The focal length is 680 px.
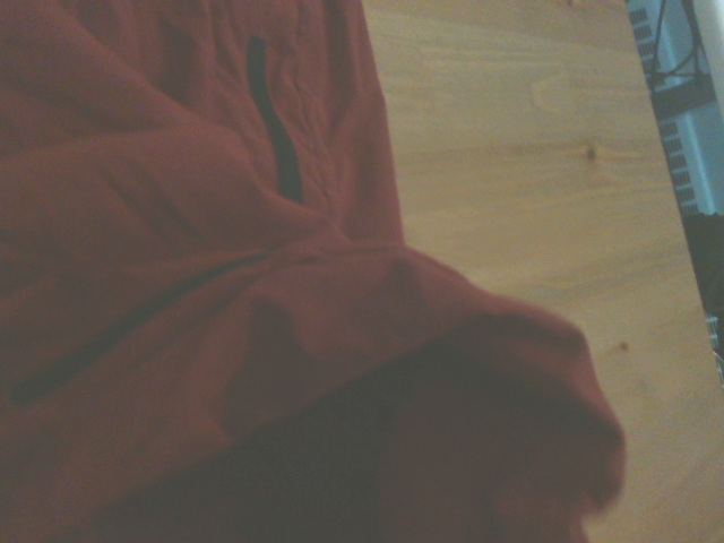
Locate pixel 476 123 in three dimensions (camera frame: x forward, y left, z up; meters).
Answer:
(0.339, -0.058, 0.077)

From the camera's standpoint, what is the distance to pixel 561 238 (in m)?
0.377

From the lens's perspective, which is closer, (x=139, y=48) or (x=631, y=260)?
(x=139, y=48)

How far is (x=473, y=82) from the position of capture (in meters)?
0.344

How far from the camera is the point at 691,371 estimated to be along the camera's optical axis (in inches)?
18.07

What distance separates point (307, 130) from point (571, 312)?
0.194 meters

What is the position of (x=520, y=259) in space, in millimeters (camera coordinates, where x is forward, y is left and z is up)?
(345, -82, 10)

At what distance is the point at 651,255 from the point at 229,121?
32.6 centimetres

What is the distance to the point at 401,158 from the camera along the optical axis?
0.294 metres

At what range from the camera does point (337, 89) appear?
269 mm

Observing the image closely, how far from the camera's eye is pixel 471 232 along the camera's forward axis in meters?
0.319

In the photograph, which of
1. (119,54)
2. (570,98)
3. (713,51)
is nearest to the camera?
(119,54)

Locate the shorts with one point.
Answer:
(204,283)

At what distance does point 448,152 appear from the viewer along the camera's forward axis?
0.318 m

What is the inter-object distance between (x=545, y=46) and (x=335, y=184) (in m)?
0.214

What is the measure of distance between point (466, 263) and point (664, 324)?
20.3 cm

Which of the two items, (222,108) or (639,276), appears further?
(639,276)

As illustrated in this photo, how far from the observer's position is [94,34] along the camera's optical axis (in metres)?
0.200
